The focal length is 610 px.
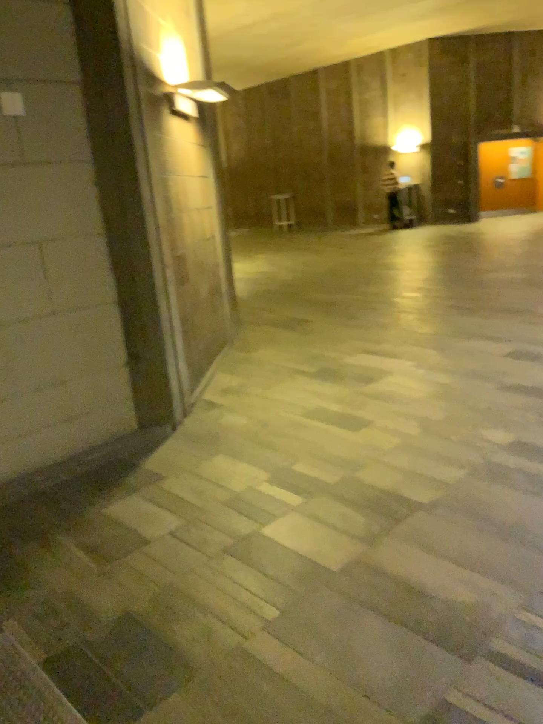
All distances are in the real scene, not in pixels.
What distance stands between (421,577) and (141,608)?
40.5 inches

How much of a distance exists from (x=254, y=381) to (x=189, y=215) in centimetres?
134

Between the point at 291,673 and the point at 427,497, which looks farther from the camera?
the point at 427,497

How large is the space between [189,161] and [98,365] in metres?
1.73

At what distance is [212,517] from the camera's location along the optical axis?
2777 mm

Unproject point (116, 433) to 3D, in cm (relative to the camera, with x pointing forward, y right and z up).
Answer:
(371, -94, -48)

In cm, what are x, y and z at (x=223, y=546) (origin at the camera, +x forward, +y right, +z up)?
(254, -20, -80)

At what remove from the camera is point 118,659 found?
6.45ft

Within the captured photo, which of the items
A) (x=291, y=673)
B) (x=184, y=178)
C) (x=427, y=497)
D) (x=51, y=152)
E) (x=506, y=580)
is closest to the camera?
(x=291, y=673)

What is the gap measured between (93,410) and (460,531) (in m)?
2.17

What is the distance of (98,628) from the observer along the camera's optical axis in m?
2.12

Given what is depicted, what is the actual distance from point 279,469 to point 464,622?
1370 mm

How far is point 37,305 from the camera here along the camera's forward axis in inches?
129

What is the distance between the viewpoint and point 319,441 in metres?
3.51

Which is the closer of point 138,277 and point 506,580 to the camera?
point 506,580

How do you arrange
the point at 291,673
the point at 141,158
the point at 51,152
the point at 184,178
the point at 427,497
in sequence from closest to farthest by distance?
the point at 291,673 → the point at 427,497 → the point at 51,152 → the point at 141,158 → the point at 184,178

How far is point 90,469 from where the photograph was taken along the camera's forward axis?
3.37 metres

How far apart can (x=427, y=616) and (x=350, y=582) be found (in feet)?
1.03

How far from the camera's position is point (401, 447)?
3336 mm

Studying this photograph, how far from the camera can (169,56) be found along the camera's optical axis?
384 cm

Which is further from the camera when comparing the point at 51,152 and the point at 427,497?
the point at 51,152

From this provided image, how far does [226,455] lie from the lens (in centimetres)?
343

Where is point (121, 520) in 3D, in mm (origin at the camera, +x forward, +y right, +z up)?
(2830, -694, -777)
